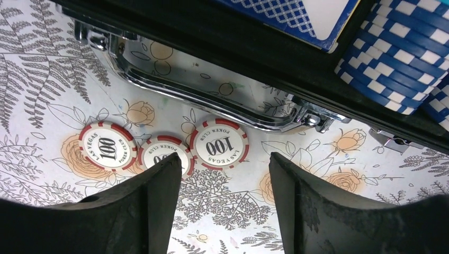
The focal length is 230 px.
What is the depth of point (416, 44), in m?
0.08
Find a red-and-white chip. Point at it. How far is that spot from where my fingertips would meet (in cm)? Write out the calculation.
Where the fingertips would meet: pixel (225, 157), depth ≈ 14.9 cm
Red-and-white chip: pixel (108, 146), depth ≈ 15.8 cm
Ahead = object depth - fingertip depth = 15.8 - 14.9 = 0.9 cm
Right of the fingertips ≈ -8.1 cm
Down from the fingertips ≈ -0.6 cm
Total distance = √(ahead² + right² + down²) = √(0.9² + (-8.1)² + (-0.6)²) = 8.2 cm
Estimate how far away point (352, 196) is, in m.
0.08
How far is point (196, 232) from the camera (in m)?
0.20
